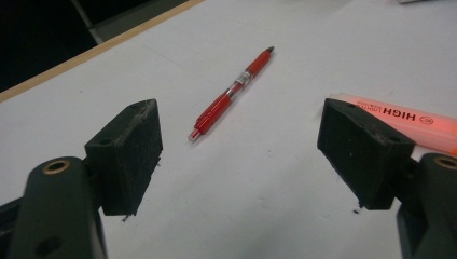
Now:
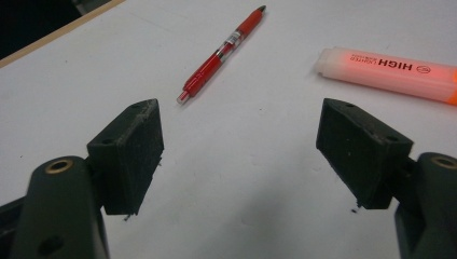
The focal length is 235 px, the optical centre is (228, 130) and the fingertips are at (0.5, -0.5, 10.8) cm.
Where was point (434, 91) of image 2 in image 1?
[438, 142]
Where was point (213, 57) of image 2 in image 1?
[224, 96]
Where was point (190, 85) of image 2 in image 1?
[201, 124]
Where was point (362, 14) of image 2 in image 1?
[365, 60]
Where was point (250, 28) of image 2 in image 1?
[259, 68]
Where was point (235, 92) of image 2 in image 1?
[245, 132]
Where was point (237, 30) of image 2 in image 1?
[247, 70]
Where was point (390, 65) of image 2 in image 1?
[394, 114]
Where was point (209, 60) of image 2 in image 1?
[220, 99]
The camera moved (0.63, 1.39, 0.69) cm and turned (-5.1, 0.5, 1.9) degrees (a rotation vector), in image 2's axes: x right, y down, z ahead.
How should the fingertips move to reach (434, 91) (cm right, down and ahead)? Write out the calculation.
Match in image 1: (438, 142)
Lens distortion: small
With the camera's turn undone = (438, 142) rotated by (5.1, -0.5, -1.9) degrees = (434, 114)
Shift in y = 114 - 91 = 23 px
Pixels from centre = 114 - 130 = -16 px
Depth = (focal length × move down - pixels from centre × move ahead) / shift = (235 × 1.39 - (-16) × 0.69) / 23 = (326.65 - (-11.04)) / 23 = 337.69 / 23 = 14.7 cm
Right of the camera = (x - centre x) × depth / focal length = (434 - 228) × 14.7 / 235 = 12.9 cm
Down from the camera = (y - centre y) × depth / focal length = (91 - 130) × 14.7 / 235 = -2.4 cm
Offset = (right, down, depth) - fingertips = (12.9, -2.4, 14.7) - (0.5, -0.5, 10.8) = (12.4, -1.9, 3.9) cm
Is that point where the fingertips would close? no
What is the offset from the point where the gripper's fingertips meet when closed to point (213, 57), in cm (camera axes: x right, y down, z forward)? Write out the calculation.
Match in image 1: (224, 96)
Lens distortion: small
With the camera's turn undone = (224, 96) rotated by (5.1, -0.5, -1.9) degrees = (220, 74)
Shift in y = 74 - 57 = 17 px
Pixels from centre = 74 - 130 = -56 px
Depth = (focal length × move down - pixels from centre × move ahead) / shift = (235 × 1.39 - (-56) × 0.69) / 17 = (326.65 - (-38.64)) / 17 = 365.29 / 17 = 21.5 cm
Right of the camera = (x - centre x) × depth / focal length = (213 - 228) × 21.5 / 235 = -1.4 cm
Down from the camera = (y - centre y) × depth / focal length = (57 - 130) × 21.5 / 235 = -6.7 cm
Offset = (right, down, depth) - fingertips = (-1.4, -6.7, 21.5) - (0.5, -0.5, 10.8) = (-1.9, -6.2, 10.7) cm
Is that point where the fingertips would close? no
